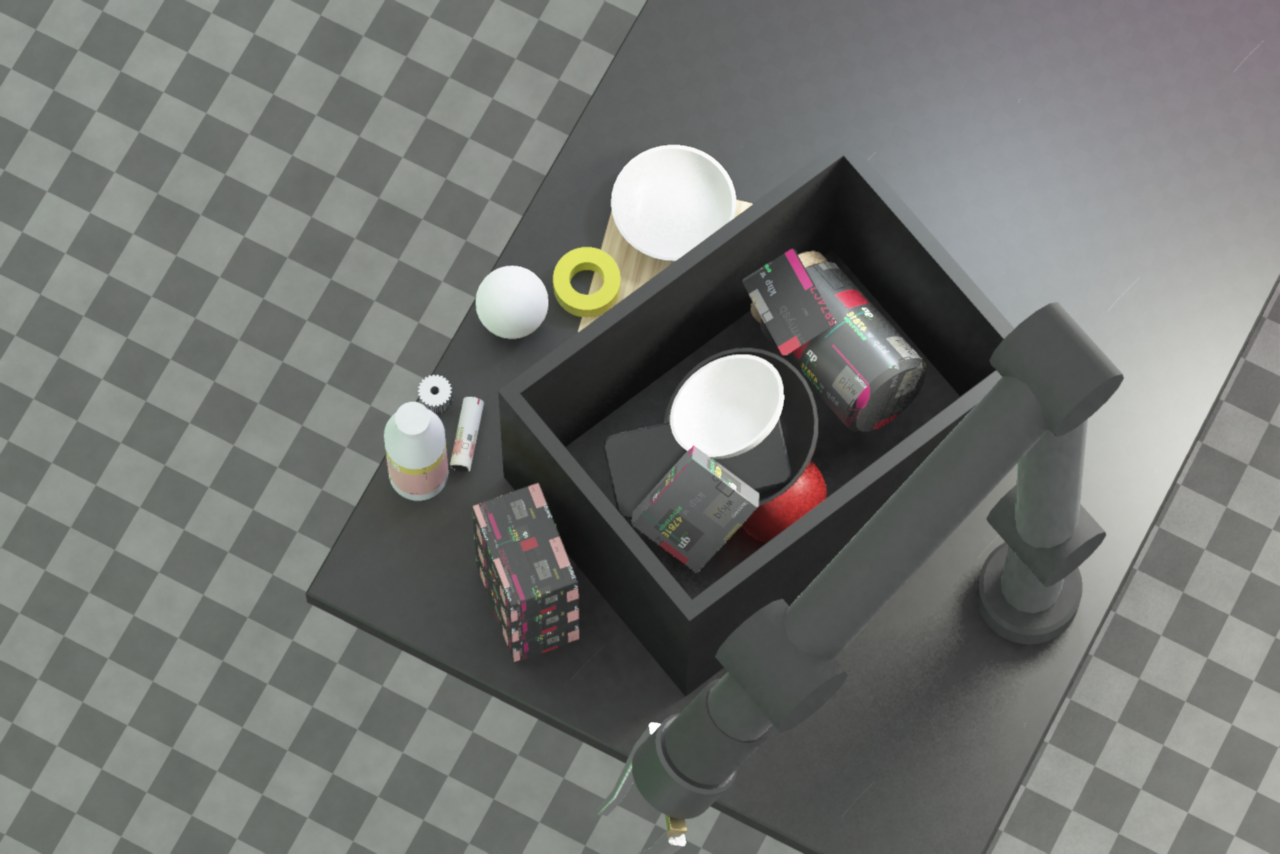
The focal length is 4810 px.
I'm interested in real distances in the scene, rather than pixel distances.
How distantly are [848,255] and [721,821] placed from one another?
934 millimetres

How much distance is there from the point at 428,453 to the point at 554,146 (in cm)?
119.3

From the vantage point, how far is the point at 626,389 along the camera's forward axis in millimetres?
4268

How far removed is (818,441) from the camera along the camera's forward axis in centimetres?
428.7

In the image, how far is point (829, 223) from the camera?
427.9 centimetres

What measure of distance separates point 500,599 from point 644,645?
157 millimetres

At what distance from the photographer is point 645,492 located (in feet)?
13.608

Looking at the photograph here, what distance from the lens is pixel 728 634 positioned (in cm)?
413.1

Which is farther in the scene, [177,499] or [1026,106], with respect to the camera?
[177,499]

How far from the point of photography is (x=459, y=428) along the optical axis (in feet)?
14.032

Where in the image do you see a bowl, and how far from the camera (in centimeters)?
[728,406], 414.3 centimeters

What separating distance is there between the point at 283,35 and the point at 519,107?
0.911 ft

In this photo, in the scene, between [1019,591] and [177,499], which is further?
[177,499]

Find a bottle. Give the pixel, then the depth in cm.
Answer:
(416, 452), 416.8 cm

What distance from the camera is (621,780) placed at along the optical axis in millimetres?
3862

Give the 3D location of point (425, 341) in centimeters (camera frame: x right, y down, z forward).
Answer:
(-23.4, -9.3, 523.6)

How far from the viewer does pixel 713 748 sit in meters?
3.713

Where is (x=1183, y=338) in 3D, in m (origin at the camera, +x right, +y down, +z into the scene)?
(0.489, -0.080, 4.327)

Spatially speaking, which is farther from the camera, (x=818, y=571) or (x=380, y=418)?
(x=380, y=418)
